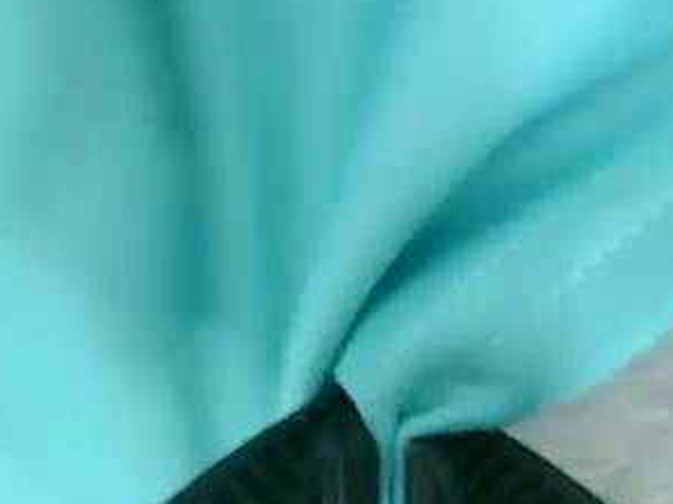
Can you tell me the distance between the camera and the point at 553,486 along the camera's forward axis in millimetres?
109

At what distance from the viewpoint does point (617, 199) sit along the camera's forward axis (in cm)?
12.2

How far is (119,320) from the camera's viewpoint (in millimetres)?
139

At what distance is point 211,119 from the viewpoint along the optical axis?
5.01 inches

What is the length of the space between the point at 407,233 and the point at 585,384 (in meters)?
0.031

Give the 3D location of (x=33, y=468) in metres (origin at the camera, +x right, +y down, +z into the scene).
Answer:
(-0.042, 0.030, 0.149)

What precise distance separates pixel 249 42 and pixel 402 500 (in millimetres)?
59

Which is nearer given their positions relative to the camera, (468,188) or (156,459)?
(468,188)

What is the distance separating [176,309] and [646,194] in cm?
6.2

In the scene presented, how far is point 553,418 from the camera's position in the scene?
14.7 cm

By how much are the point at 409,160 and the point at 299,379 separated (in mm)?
34

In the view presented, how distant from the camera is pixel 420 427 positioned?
5.04 inches

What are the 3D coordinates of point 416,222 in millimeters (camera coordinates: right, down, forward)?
(10, -4, 126)

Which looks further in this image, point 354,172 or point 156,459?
point 156,459

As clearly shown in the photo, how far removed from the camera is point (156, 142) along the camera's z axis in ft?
0.423

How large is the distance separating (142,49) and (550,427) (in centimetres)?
7.7

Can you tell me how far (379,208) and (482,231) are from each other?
13mm

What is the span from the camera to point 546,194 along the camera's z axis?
12.3 centimetres

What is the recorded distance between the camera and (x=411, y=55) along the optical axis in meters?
0.117

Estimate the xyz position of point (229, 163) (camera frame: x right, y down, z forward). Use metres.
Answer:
(-0.013, -0.011, 0.129)
